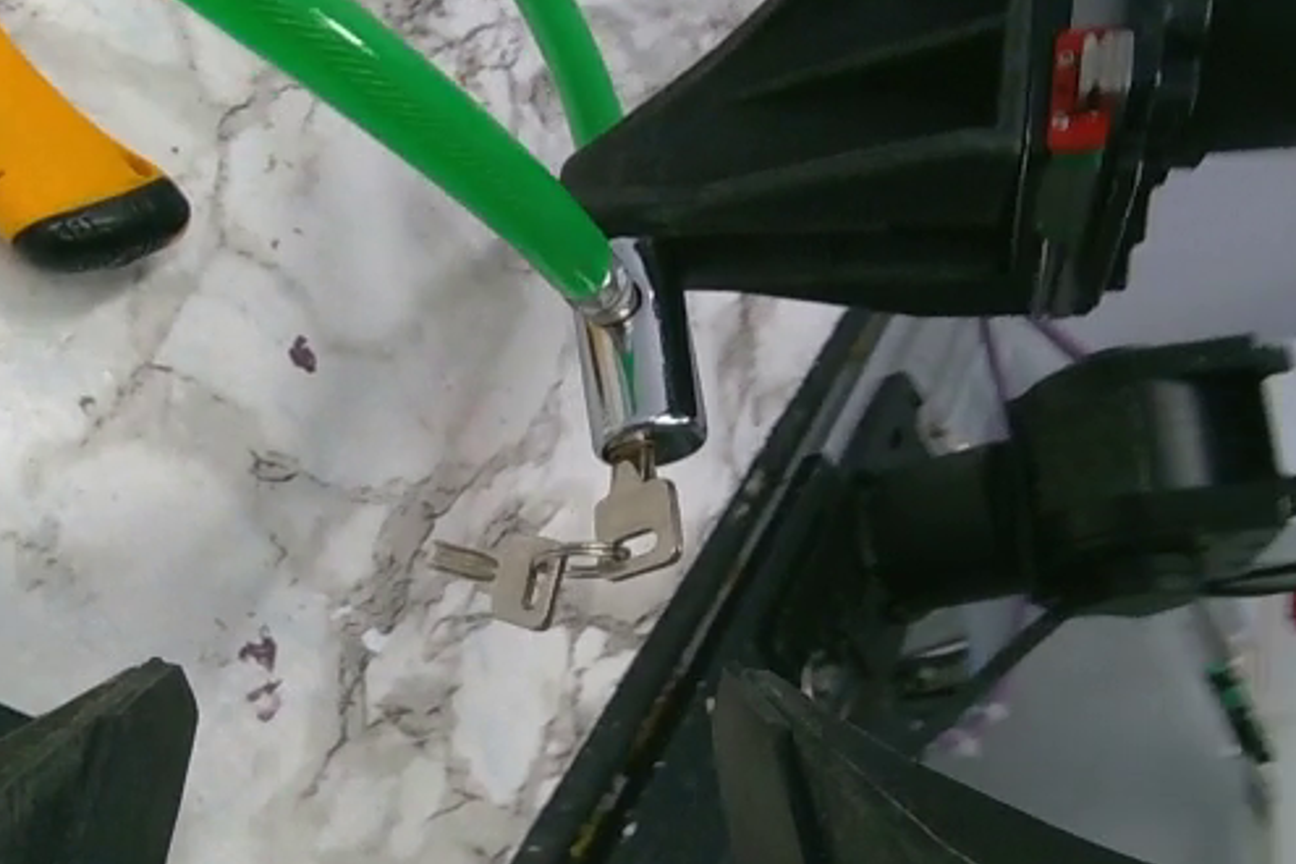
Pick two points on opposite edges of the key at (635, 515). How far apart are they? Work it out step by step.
Real size ≈ 2.1 cm
Opposite edges: (626, 460), (646, 571)
Apparent size = √((646 − 626)² + (571 − 460)²) = 113 px
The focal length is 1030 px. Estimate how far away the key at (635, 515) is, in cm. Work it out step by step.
Distance = focal length × real size / apparent size = 1030 × 2.1 / 113 = 19.1 cm
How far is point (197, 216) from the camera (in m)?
0.25
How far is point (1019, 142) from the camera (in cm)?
15.3
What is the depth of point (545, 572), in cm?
19.5
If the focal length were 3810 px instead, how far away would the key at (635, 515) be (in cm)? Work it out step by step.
Distance = focal length × real size / apparent size = 3810 × 2.1 / 113 = 70.8 cm
